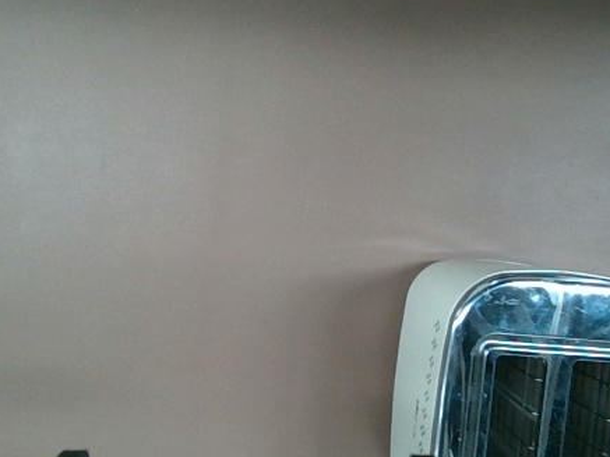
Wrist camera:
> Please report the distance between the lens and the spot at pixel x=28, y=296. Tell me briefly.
53.3 centimetres from the camera.
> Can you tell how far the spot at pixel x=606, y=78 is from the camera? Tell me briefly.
Its depth is about 54.2 centimetres.
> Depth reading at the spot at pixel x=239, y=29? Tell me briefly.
Somewhere near 53.5 centimetres.
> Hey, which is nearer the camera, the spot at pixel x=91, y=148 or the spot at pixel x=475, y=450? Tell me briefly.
I'd say the spot at pixel x=475, y=450.
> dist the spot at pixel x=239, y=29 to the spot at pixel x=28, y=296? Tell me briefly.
It's about 33.8 centimetres.
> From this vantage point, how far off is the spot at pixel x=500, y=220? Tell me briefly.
Somewhere near 54.1 centimetres.
